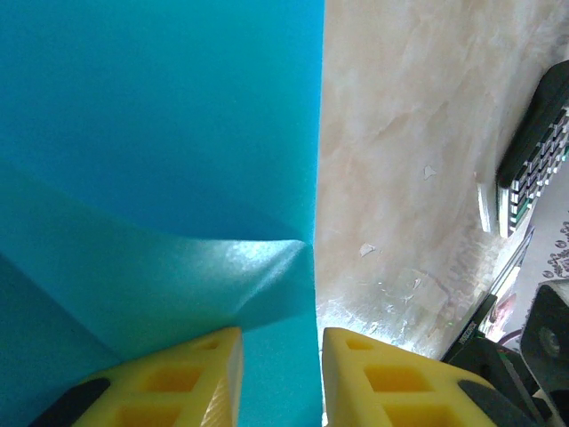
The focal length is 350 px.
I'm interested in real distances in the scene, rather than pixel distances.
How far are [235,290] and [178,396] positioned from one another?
29 millimetres

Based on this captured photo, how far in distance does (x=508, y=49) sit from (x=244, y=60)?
0.189m

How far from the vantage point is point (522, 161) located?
24.8 centimetres

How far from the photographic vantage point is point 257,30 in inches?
2.62

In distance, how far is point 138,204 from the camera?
0.061m

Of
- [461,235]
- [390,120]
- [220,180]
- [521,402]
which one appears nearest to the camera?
[220,180]

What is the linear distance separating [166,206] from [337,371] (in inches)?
1.86

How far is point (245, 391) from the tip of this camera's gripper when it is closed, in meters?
0.020

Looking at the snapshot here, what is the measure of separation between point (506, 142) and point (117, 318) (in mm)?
278

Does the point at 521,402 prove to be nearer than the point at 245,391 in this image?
No

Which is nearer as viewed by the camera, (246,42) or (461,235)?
(246,42)

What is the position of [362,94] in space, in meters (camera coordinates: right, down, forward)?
(0.024, -0.035, 0.101)

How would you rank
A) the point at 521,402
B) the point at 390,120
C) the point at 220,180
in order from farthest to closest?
the point at 521,402 > the point at 390,120 > the point at 220,180

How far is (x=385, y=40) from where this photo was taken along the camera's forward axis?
0.331 ft

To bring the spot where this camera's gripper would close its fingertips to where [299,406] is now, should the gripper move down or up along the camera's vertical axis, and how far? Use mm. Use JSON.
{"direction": "down", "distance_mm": 31}

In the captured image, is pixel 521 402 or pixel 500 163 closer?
pixel 521 402

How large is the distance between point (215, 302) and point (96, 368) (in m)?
0.027

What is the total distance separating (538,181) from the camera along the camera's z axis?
0.295 m

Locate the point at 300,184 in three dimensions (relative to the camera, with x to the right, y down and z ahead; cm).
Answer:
(0.6, -0.8, 9.0)

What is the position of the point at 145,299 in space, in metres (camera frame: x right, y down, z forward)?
(-0.026, 0.016, 0.068)

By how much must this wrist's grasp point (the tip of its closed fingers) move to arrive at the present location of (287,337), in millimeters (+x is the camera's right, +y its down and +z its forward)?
(2, 1, 9)

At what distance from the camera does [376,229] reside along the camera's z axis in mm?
137

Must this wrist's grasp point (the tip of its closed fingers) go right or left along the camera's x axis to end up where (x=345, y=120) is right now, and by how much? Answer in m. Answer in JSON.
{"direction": "right", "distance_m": 0.018}

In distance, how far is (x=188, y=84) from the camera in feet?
0.200

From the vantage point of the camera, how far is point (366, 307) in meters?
0.156

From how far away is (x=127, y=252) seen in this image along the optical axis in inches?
2.47

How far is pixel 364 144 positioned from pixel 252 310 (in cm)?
6.1
